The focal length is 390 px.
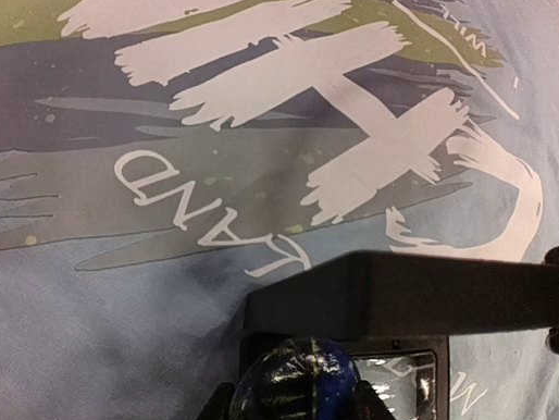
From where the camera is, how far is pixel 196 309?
0.100 meters

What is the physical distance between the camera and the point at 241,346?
0.099 meters

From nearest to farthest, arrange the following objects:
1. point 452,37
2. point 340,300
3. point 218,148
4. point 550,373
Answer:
point 340,300 < point 218,148 < point 550,373 < point 452,37

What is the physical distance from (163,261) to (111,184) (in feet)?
0.088

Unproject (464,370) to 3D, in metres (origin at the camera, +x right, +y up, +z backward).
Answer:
(0.069, -0.060, -0.124)

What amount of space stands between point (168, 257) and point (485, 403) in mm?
129

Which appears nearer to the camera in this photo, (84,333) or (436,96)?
(84,333)

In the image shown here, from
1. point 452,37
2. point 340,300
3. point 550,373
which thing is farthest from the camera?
point 452,37

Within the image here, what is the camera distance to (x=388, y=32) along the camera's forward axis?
0.545 feet

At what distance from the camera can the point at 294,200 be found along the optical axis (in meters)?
0.120

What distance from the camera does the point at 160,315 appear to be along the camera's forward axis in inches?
3.81

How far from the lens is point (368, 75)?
151mm

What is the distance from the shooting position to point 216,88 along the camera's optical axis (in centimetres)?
12.4

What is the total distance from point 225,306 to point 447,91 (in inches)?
5.55

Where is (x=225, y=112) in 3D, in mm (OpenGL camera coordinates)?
(-18, 32, -122)

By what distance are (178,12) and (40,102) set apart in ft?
0.202

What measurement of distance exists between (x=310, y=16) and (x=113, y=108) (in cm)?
9.3

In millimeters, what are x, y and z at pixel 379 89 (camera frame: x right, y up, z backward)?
(41, 50, -151)

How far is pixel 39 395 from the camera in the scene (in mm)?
78

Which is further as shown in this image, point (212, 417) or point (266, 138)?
point (266, 138)

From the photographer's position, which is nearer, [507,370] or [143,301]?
[143,301]

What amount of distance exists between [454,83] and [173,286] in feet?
0.522

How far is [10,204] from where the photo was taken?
90mm
